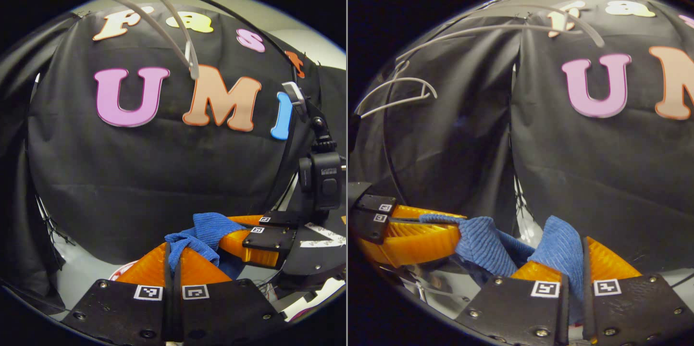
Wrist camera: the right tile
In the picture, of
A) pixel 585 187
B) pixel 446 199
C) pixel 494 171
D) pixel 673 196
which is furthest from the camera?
pixel 494 171

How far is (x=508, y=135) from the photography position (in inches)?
30.04

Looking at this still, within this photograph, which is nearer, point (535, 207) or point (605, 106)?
point (605, 106)

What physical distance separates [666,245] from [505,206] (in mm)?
792

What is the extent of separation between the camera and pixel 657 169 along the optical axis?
320mm

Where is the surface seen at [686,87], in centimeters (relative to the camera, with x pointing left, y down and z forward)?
(-40.5, -29.1, 15.9)

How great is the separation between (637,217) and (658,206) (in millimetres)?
90

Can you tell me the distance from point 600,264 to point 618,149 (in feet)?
1.466

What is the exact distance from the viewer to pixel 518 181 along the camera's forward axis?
2.675 feet

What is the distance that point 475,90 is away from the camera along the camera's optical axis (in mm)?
592

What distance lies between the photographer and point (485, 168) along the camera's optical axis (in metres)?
0.744

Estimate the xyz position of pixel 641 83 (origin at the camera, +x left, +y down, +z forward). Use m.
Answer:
(-0.324, -0.327, 0.277)

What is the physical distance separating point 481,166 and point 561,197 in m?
0.409

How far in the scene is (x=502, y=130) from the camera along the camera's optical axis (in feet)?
2.422

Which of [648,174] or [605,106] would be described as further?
[605,106]

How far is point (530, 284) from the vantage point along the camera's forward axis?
0.226 feet

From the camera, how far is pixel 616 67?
31.3 cm

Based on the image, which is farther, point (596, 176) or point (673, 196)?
point (596, 176)

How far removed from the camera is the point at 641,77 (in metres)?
0.266

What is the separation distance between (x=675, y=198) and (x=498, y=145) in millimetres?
782

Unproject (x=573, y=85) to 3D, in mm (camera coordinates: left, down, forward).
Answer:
(-170, -393, 487)

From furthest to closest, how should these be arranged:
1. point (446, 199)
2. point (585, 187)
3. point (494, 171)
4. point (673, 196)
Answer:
point (494, 171) → point (446, 199) → point (585, 187) → point (673, 196)

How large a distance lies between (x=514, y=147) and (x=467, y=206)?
1.331 ft
